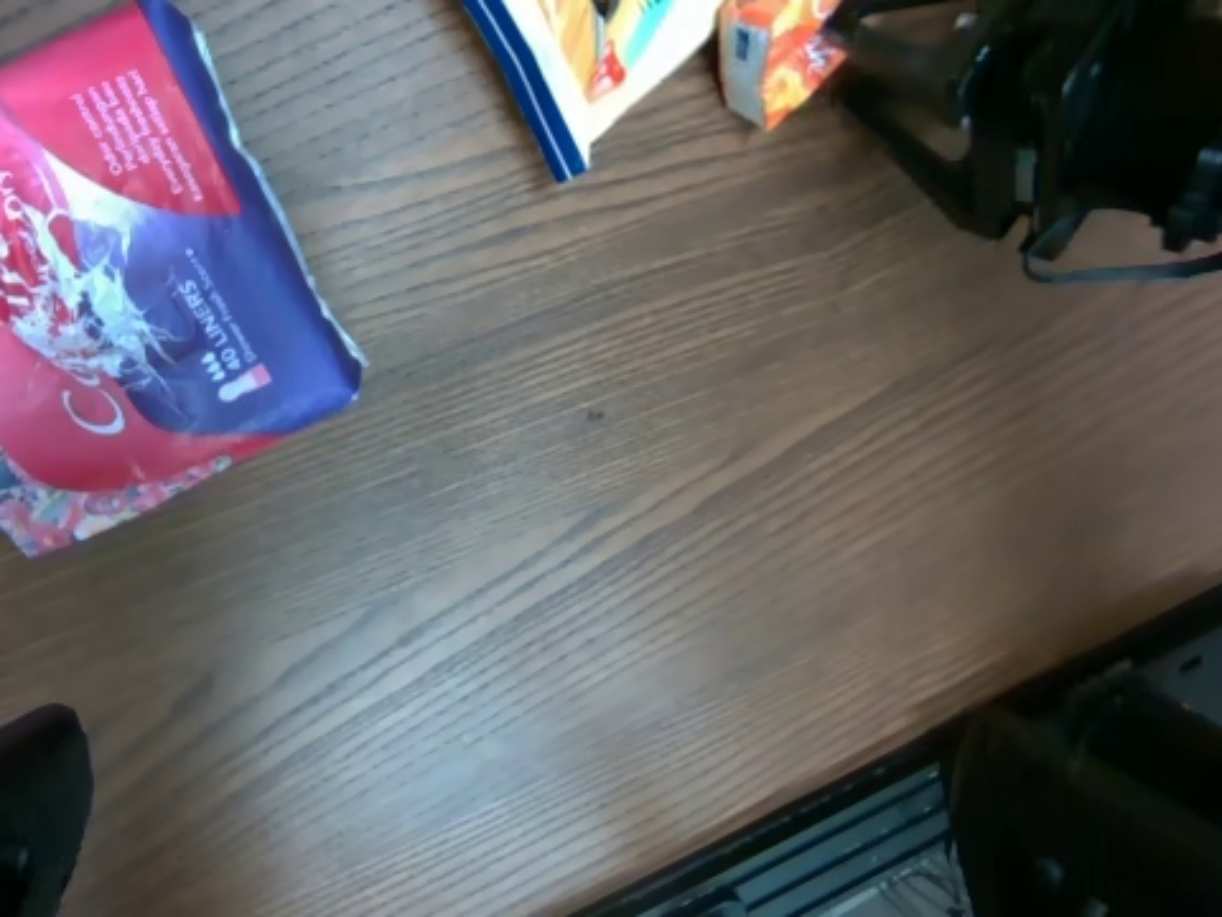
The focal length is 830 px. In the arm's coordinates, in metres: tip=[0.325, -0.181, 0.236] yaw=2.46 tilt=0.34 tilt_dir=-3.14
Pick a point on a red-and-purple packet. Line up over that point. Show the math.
Red-and-purple packet: at (72, 291)
Going straight down, the gripper lands at: (338, 400)
Gap right in the picture ≈ -0.078 m
Gap up in the picture ≈ 0.044 m
Picture right, in the arm's axes = (cos(yaw), sin(yaw)) = (cos(2.46), sin(2.46)) = (-0.777, 0.630)
Picture up, in the arm's axes = (-sin(yaw), cos(yaw)) = (-0.630, -0.777)
Move = gap right * picture right + gap up * picture up = -0.078 * (-0.777, 0.630) + 0.044 * (-0.630, -0.777) = (0.033, -0.083) m
New position = tip + move = (0.325, -0.181) + (0.033, -0.083) = (0.358, -0.264) m
Length of the move = sqrt(0.033^2 + (-0.083)^2) = 0.089 m
Lined up to begin with (within 0.02 m)? 0.089 >= 0.02, so no
